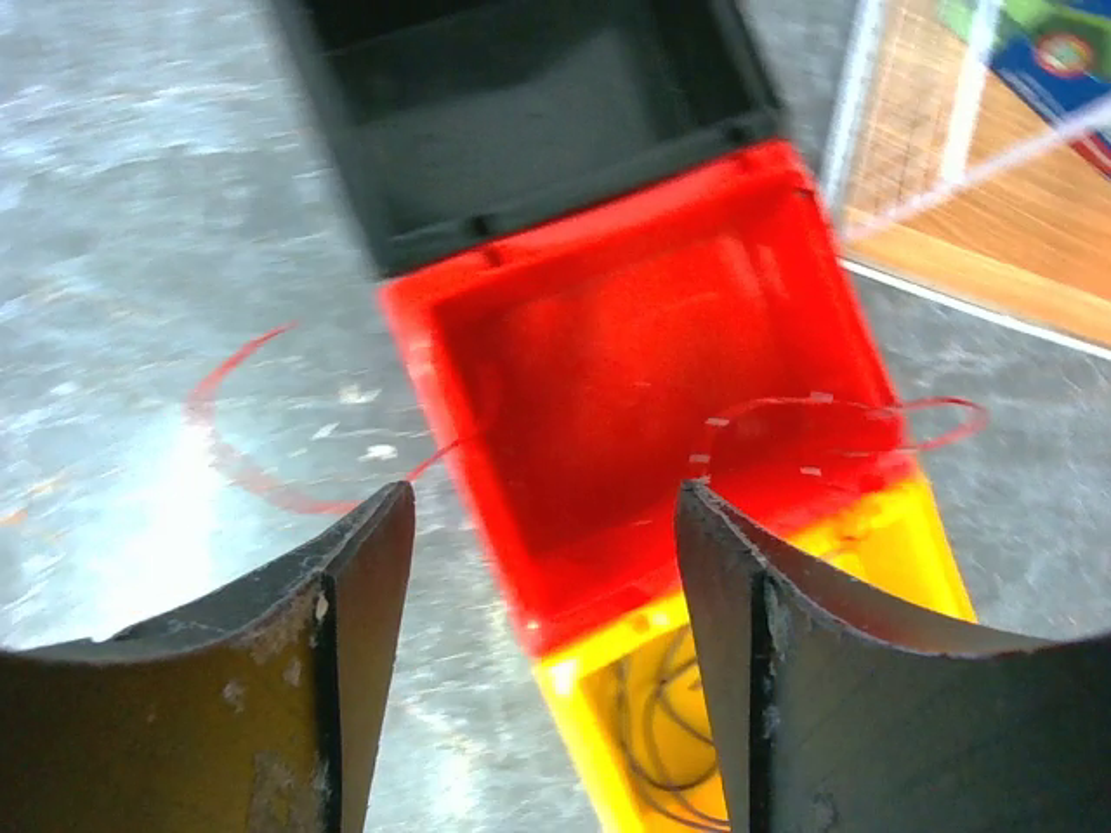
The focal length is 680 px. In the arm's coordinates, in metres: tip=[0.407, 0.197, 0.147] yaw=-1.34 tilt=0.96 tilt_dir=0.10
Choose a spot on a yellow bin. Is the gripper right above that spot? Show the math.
Yellow bin: pixel (622, 693)
Where the gripper would land: (508, 490)
Offset right in the image: about 0.056 m
Offset up in the image: about -0.088 m
Image right, in the arm's axes = (cos(yaw), sin(yaw)) = (cos(-1.34), sin(-1.34)) = (0.229, -0.973)
Image up, in the arm's axes = (-sin(yaw), cos(yaw)) = (0.973, 0.229)
Move = offset right * image right + offset up * image up = 0.056 * (0.229, -0.973) + (-0.088) * (0.973, 0.229) = (-0.073, -0.075) m
Goal = tip + move = (0.407, 0.197) + (-0.073, -0.075) = (0.334, 0.122) m
Length of the move = sqrt((-0.073)^2 + (-0.075)^2) = 0.105 m
Lined up (within 0.02 m)? 0.105 >= 0.02, so no
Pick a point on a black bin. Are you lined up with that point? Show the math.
Black bin: pixel (479, 120)
Where the gripper would land: (508, 490)
Offset right in the image: about -0.002 m
Offset up in the image: about 0.148 m
Image right, in the arm's axes = (cos(yaw), sin(yaw)) = (cos(-1.34), sin(-1.34)) = (0.229, -0.973)
Image up, in the arm's axes = (-sin(yaw), cos(yaw)) = (0.973, 0.229)
Move = offset right * image right + offset up * image up = -0.002 * (0.229, -0.973) + 0.148 * (0.973, 0.229) = (0.144, 0.036) m
Goal = tip + move = (0.407, 0.197) + (0.144, 0.036) = (0.551, 0.233) m
Length of the move = sqrt(0.144^2 + 0.036^2) = 0.148 m
Lined up (within 0.02 m)? 0.148 >= 0.02, so no
